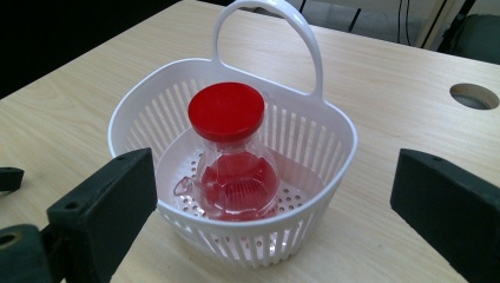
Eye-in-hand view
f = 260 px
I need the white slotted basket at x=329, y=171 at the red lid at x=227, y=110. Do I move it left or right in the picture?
left

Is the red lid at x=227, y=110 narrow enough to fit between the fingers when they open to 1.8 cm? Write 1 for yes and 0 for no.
0

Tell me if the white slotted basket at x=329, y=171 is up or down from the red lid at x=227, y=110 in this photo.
down

